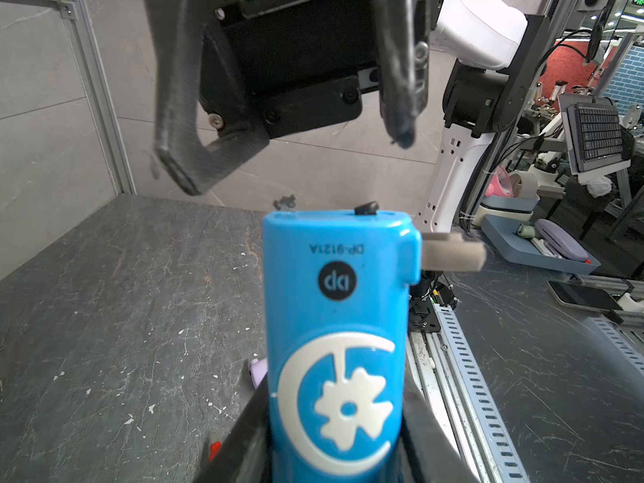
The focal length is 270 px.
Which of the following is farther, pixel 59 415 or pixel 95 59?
pixel 95 59

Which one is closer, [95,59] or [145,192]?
[95,59]

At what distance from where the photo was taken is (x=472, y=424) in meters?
0.400

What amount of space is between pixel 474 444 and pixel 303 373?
1.486 ft

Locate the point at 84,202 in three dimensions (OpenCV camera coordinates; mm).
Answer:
(-565, -88, 674)

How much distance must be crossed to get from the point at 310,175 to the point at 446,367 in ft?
1.855

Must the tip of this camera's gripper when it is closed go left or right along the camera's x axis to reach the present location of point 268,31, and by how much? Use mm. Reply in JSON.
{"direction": "left", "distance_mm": 28}

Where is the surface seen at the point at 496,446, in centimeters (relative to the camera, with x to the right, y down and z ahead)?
(24.6, 27.0, 37.8)

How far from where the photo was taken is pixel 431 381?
445mm

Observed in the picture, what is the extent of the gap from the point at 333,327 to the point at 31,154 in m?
0.766

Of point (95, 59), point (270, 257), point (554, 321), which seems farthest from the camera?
point (95, 59)

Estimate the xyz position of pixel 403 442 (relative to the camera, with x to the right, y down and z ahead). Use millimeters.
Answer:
(22, 50, 72)

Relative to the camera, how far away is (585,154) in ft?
1.859

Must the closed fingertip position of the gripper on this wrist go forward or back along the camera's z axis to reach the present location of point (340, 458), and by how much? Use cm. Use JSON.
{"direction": "back", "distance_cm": 3.3}

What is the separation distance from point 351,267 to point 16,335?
614 mm

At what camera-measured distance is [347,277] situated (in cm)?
6.0

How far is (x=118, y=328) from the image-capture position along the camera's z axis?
1.521 feet

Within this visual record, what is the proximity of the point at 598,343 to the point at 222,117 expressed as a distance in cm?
78.6

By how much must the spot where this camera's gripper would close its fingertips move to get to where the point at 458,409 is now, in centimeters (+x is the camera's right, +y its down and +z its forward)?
(20.6, 19.4, 31.8)

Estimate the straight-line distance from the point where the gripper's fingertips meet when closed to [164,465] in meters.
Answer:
0.363

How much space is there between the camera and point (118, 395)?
38.8cm

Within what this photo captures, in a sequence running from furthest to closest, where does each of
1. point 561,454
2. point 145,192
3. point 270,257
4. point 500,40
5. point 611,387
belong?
point 145,192
point 611,387
point 561,454
point 500,40
point 270,257

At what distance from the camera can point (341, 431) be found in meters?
0.063

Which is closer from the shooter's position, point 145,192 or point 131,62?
point 131,62

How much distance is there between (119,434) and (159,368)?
81 millimetres

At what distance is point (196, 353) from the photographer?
443mm

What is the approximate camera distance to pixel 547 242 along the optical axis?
763 mm
